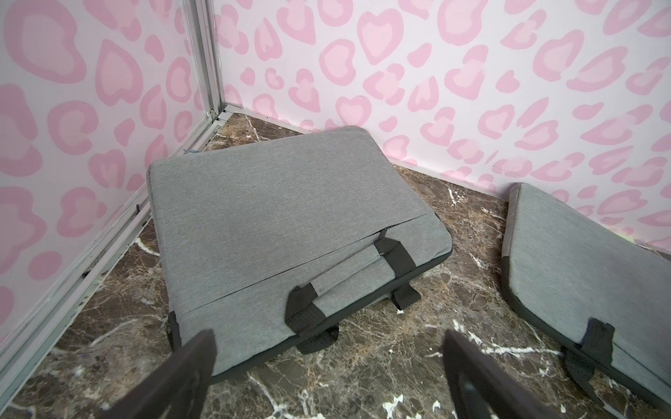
Give me the difference in range between the point at [196, 78] and the point at [517, 63], the first being farther.
Around 7.8 cm
Depth of the point at [451, 267] from the viewer?
Around 39.0 cm
What's the camera depth reading for the point at [497, 152]?
Around 48.9 cm
For this image, determine the depth of the point at [316, 381].
Around 26.5 cm
distance camera the point at [531, 24]
Around 34.0 cm
How far away from the viewer does the point at [234, 319] sit?
Around 24.8 cm
